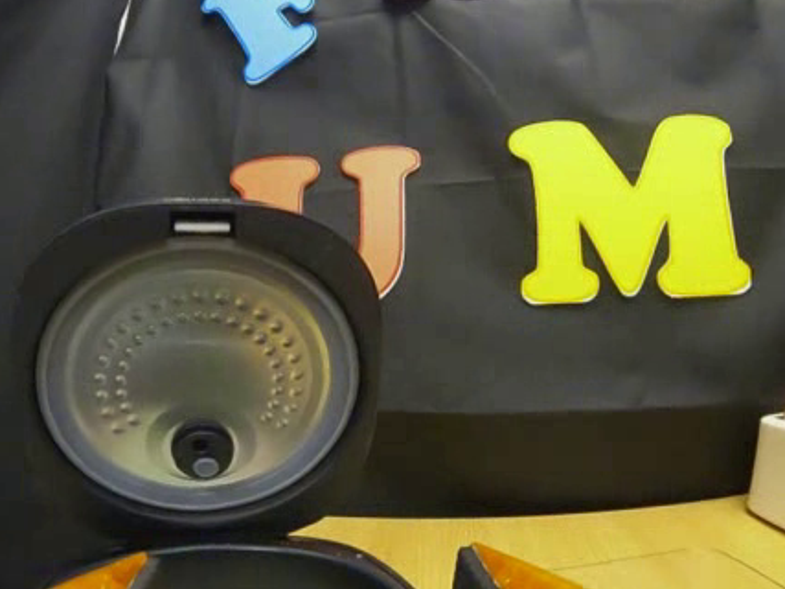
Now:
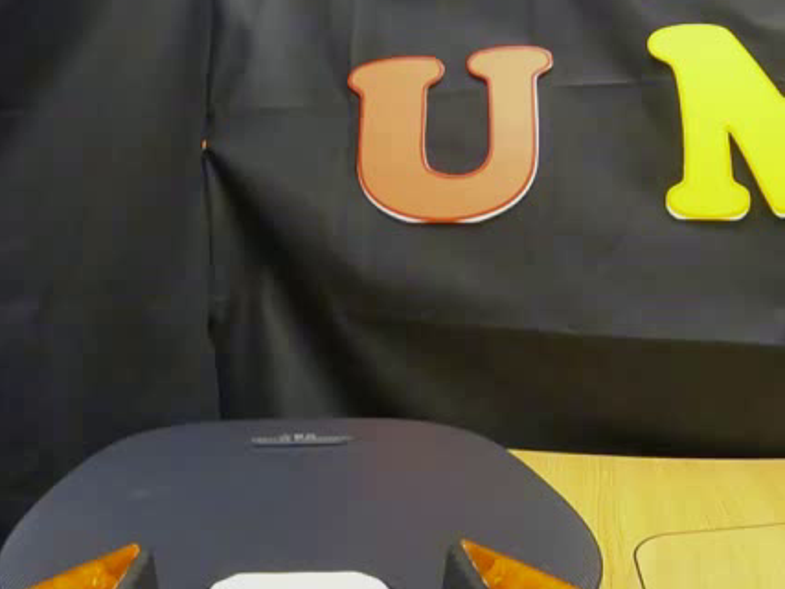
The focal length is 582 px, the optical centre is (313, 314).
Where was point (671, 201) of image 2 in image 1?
[526, 289]
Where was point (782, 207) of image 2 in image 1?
[628, 287]
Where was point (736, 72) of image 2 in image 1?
[589, 166]
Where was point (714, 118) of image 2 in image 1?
[566, 211]
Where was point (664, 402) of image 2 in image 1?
[527, 468]
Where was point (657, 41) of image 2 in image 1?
[517, 139]
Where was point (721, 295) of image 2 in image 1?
[574, 370]
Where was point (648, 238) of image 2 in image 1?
[503, 323]
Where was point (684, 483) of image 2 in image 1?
[553, 538]
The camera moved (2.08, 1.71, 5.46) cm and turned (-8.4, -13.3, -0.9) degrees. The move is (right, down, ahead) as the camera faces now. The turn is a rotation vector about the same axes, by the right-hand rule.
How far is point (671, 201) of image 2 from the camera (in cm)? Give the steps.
Same point in image 1: (526, 289)
Lens distortion: too large to triangulate
Depth by eye ≈ 57.4 cm
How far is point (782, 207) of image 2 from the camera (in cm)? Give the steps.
Same point in image 1: (628, 287)
Lens distortion: too large to triangulate
Depth by eye ≈ 49.0 cm
